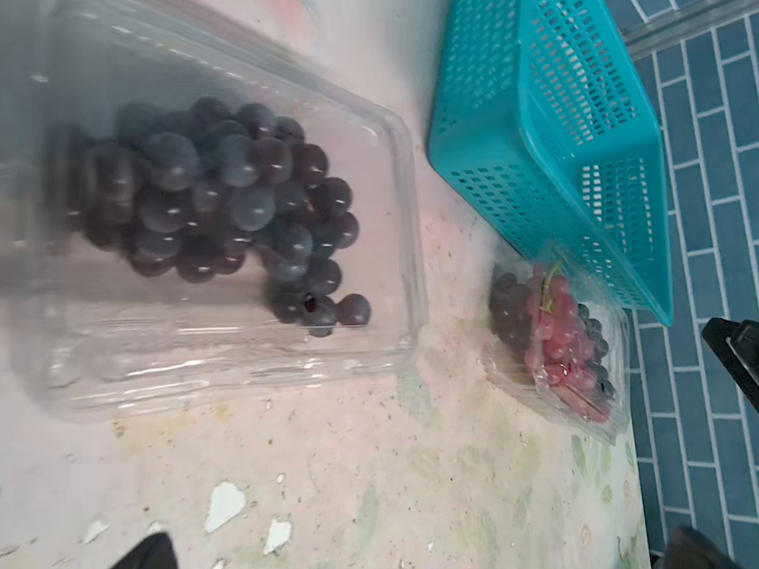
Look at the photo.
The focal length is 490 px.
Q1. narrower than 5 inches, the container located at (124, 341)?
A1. No

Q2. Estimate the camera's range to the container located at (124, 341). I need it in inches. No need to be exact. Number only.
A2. 8

